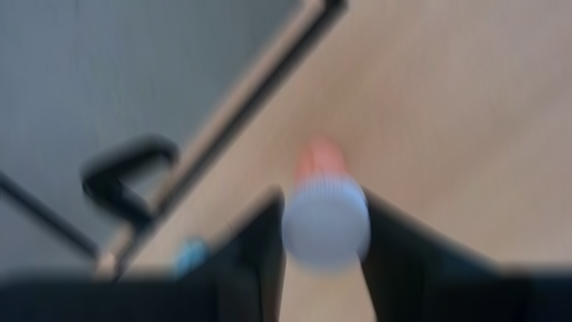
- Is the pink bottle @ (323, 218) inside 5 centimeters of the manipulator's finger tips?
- yes
